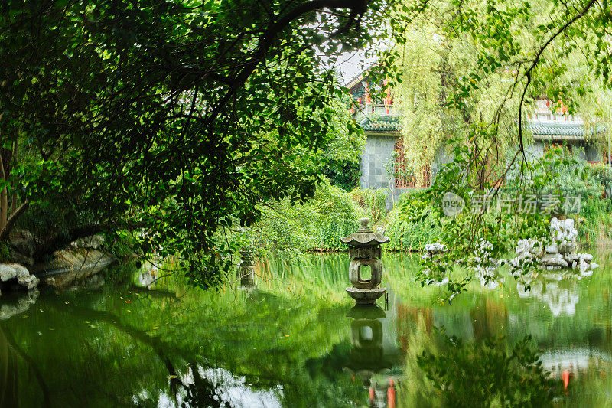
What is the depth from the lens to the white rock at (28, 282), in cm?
875.8
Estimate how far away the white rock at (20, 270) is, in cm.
871.9
